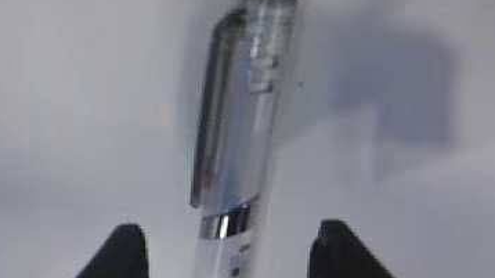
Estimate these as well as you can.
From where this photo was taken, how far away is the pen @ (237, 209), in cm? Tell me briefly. Approximately 14.2 cm.
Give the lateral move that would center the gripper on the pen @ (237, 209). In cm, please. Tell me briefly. About 0.3 cm to the right.
